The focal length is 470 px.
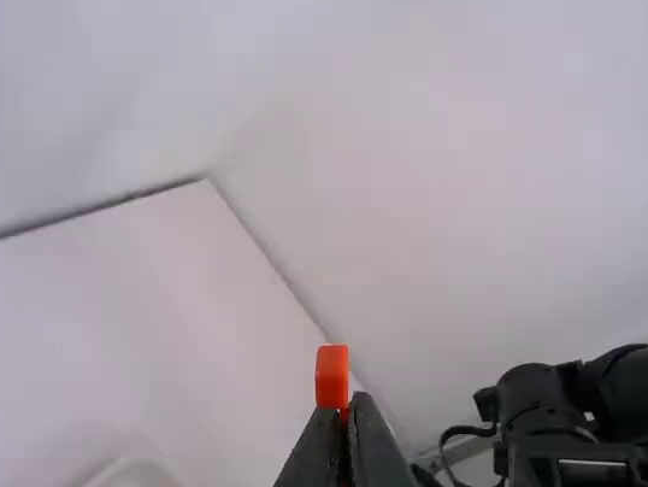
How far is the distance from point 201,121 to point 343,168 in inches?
12.33

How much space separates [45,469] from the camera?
0.45 meters

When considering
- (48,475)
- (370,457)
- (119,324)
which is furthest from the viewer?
(119,324)

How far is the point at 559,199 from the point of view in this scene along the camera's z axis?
82.9 centimetres

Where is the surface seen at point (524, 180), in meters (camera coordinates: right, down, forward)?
(0.364, -0.115, 0.839)

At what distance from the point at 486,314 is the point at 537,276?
4.85 inches

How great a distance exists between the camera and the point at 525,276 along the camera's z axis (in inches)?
34.67

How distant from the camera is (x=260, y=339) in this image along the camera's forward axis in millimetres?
842

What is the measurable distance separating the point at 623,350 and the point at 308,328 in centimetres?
73.9

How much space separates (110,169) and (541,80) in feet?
2.29

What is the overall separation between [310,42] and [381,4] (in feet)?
0.54

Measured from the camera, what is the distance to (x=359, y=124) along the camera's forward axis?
2.949 feet

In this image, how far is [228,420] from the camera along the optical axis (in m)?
0.67

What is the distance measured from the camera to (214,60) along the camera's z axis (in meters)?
0.56

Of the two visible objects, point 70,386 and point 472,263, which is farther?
point 472,263

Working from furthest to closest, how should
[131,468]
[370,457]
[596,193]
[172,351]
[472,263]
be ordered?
[472,263] → [596,193] → [172,351] → [131,468] → [370,457]

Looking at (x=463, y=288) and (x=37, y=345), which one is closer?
(x=37, y=345)

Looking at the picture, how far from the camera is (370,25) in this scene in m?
0.84

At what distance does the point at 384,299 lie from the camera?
97.5 centimetres

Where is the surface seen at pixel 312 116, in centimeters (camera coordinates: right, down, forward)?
(-2.2, -24.7, 92.0)

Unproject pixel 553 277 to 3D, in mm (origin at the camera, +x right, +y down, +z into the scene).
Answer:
(433, 65, 866)

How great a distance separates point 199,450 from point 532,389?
0.45 m

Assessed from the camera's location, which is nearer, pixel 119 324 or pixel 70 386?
pixel 70 386
